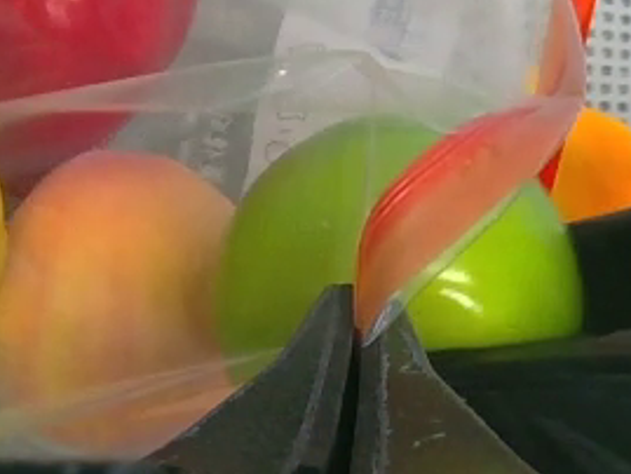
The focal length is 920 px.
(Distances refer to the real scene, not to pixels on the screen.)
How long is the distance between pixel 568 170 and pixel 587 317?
18.1 cm

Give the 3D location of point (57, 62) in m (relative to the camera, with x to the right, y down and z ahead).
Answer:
(-0.069, -0.047, 0.252)

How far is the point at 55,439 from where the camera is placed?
23.3 centimetres

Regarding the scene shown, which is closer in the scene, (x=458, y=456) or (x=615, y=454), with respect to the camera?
(x=458, y=456)

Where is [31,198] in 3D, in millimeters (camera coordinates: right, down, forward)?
(-72, -10, 243)

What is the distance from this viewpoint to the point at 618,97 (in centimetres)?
48.5

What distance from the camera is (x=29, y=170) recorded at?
0.817ft

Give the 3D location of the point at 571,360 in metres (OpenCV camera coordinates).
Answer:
(0.043, 0.021, 0.151)

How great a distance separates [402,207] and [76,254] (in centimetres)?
12.3

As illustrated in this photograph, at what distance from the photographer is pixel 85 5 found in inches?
9.94

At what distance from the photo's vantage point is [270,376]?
0.11 meters

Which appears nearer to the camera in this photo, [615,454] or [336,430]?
[336,430]

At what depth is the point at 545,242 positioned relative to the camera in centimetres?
20.7

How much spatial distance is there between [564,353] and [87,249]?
13.0 centimetres

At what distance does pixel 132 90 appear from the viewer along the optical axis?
0.27 m

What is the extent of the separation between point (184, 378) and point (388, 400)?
146 millimetres

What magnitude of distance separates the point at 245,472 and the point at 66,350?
163 millimetres

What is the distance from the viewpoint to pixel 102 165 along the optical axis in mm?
255

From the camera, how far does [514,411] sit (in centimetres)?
15.8

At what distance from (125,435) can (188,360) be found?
0.02 meters
